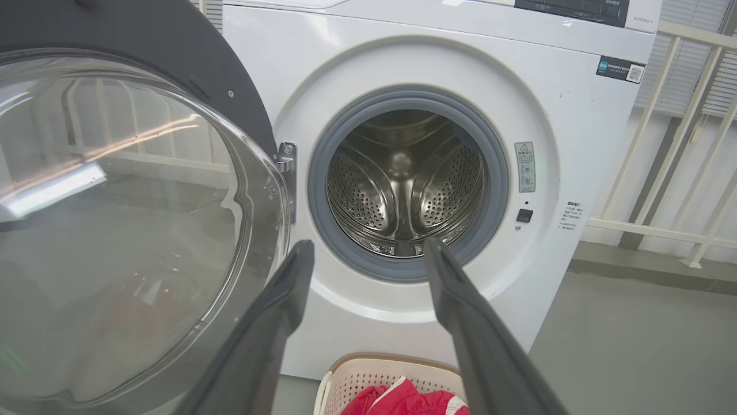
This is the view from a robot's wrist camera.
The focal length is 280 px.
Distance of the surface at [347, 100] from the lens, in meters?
0.400
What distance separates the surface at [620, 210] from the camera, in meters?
1.243
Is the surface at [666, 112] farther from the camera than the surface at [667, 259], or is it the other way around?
surface at [667, 259]
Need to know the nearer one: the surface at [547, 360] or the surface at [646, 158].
surface at [547, 360]
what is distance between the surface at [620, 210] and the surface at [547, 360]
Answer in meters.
0.904
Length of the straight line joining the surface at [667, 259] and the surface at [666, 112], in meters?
0.691
